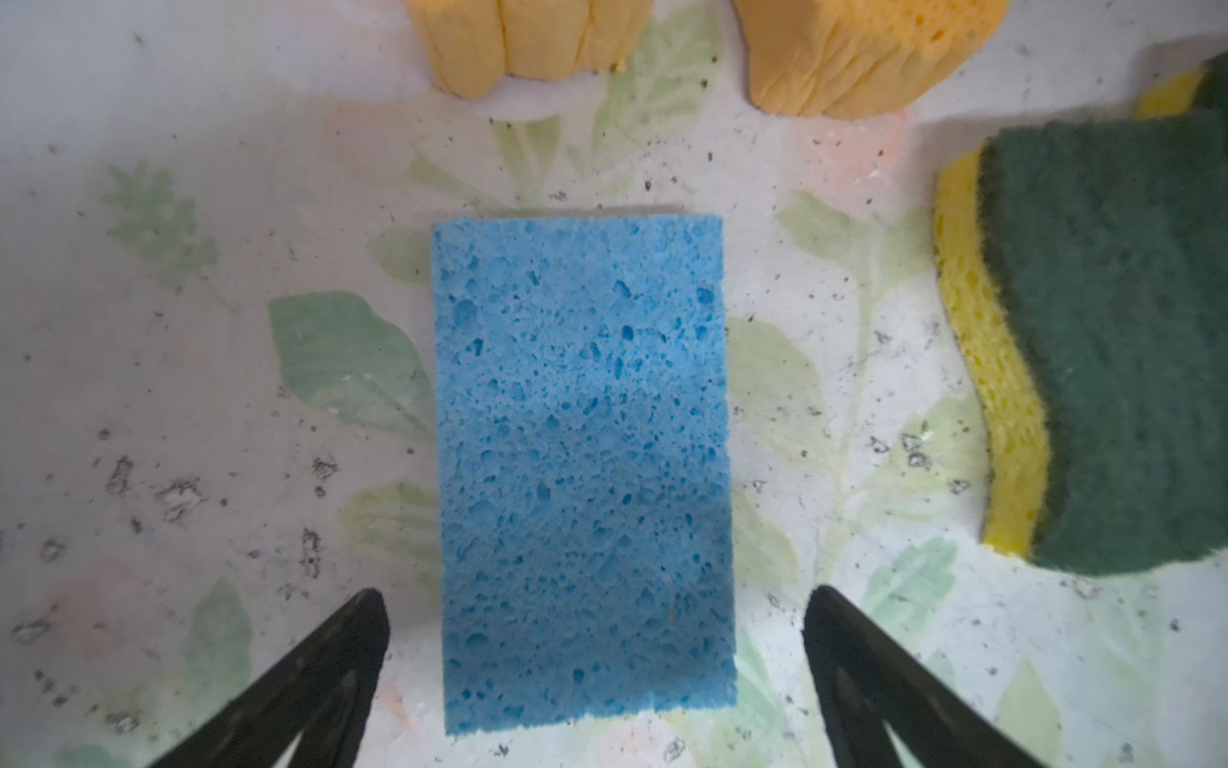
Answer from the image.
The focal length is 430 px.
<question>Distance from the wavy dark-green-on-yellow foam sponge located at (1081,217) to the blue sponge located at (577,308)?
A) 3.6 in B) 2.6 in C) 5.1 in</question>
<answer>C</answer>
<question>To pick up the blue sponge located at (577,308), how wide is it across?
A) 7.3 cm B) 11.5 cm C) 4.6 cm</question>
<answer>A</answer>
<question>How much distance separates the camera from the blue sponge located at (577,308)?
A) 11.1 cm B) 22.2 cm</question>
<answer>A</answer>
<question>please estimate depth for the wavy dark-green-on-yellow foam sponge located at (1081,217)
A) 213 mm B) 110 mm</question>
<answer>B</answer>
